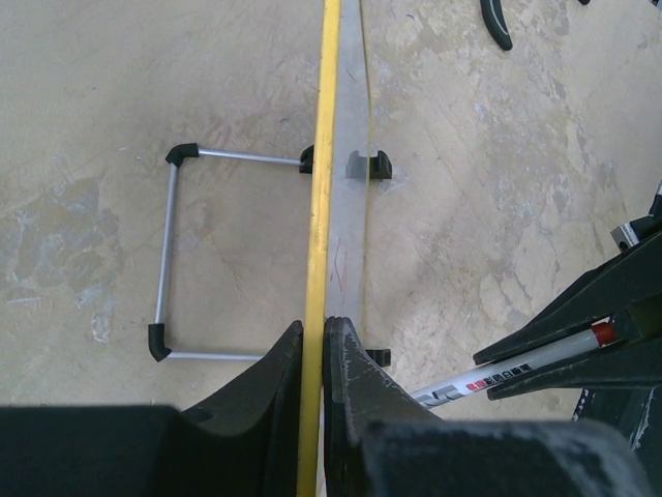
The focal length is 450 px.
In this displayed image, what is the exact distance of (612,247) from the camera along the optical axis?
16.31 inches

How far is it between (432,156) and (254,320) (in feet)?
0.670

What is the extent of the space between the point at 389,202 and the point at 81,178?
232 mm

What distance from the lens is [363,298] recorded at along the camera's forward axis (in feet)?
1.150

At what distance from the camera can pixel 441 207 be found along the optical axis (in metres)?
0.380

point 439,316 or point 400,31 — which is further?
point 400,31

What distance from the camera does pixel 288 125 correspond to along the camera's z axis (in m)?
0.360

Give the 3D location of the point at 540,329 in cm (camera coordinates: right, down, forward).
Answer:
(8.5, 3.3, 17.6)

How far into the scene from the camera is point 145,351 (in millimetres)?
312

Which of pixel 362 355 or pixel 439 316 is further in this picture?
pixel 439 316

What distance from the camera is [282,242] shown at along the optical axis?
0.345m

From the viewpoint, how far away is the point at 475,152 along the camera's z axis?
396mm

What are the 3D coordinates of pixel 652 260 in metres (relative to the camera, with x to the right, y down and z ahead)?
(0.109, 0.004, 0.146)

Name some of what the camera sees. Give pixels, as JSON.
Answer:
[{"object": "wire stand", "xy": [166, 260]}]

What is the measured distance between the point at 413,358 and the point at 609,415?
0.194 meters

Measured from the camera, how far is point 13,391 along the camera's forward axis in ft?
0.955

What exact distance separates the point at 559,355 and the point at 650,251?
54mm

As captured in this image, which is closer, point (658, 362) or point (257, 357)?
point (658, 362)
